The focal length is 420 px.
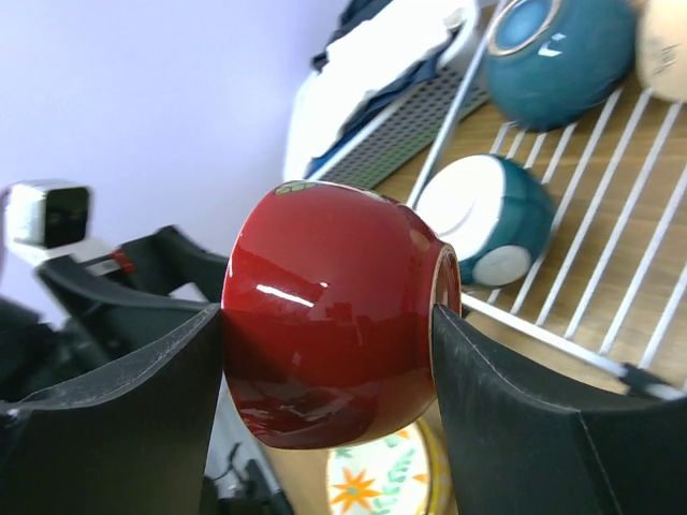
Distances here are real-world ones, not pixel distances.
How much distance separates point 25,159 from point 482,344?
2.298 feet

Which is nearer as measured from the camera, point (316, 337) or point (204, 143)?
point (316, 337)

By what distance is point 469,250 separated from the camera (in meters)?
0.314

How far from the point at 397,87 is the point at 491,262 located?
0.738 feet

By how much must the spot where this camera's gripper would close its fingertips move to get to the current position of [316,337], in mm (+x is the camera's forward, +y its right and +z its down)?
(-18, -3, 4)

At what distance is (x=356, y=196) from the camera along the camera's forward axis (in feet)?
0.524

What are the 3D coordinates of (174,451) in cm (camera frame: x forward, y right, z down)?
(10.0, -4.1, 4.6)

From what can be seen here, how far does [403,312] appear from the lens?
0.138 metres

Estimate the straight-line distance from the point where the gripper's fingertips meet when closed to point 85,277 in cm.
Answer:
17.7

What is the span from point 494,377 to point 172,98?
0.697 metres

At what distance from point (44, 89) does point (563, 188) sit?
0.666 metres

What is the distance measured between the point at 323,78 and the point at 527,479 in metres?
0.644

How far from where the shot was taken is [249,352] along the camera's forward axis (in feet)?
0.441

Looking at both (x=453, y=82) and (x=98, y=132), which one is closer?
(x=453, y=82)

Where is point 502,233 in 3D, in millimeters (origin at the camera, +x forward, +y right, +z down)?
(304, 113, -19)

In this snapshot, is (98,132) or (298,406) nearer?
(298,406)

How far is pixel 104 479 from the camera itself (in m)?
0.072

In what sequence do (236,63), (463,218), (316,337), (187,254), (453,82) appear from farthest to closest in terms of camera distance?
(236,63) > (453,82) > (187,254) > (463,218) > (316,337)

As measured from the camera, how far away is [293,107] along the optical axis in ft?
2.438

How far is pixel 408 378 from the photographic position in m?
0.140

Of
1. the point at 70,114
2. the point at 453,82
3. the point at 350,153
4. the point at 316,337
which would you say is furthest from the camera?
the point at 70,114

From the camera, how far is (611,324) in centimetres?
30.7

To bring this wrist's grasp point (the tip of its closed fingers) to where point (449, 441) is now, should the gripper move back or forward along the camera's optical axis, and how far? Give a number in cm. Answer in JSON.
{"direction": "back", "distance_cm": 2.6}

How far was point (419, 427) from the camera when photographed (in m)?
0.376

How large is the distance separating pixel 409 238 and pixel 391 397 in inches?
2.19

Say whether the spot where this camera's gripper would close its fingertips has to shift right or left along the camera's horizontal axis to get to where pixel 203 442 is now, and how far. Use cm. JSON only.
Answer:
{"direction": "left", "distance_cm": 3.5}

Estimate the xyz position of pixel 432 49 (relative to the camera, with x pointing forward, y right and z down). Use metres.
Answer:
(0.433, 0.089, -0.217)
